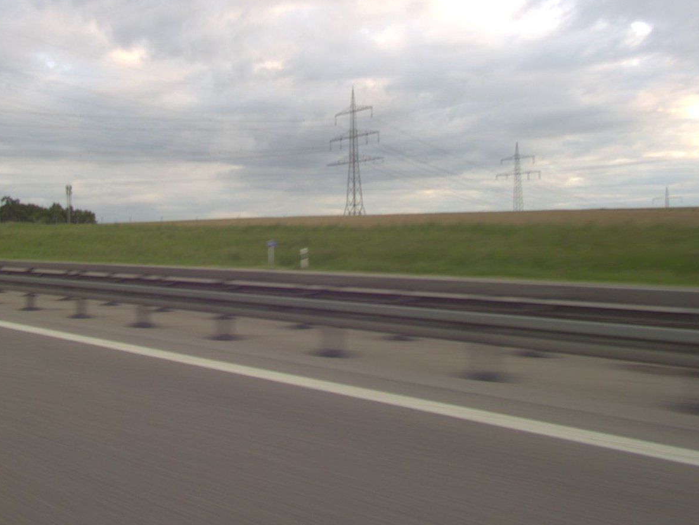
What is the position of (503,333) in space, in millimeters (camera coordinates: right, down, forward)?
(1519, 686, 6336)

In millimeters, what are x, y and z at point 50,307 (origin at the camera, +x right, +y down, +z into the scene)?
(-6994, 1049, 13039)

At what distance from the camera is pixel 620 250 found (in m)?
25.6

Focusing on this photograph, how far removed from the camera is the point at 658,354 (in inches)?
222

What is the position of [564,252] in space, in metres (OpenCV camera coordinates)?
(8.27, -0.41, 24.68)

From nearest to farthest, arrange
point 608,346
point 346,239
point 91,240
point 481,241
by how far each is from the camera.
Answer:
point 608,346 → point 481,241 → point 346,239 → point 91,240

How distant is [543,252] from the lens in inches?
995

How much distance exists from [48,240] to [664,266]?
4878cm

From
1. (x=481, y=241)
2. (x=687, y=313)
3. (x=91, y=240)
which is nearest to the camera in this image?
(x=687, y=313)

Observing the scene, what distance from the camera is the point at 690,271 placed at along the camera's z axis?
2245 cm

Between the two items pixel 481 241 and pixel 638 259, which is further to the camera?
pixel 481 241

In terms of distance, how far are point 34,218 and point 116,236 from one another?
80.2ft

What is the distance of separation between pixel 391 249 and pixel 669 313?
22.1 metres

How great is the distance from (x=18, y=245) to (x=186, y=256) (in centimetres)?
2605

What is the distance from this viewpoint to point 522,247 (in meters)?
28.3

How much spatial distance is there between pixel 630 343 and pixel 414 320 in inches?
81.9

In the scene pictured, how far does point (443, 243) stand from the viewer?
30.8 meters

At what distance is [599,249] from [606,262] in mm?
787

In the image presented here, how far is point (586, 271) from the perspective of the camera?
2282cm

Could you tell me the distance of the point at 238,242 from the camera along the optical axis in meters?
39.8

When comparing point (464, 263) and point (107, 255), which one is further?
point (107, 255)

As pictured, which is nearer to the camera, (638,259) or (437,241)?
(638,259)

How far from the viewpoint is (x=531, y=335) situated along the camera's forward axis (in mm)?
6211
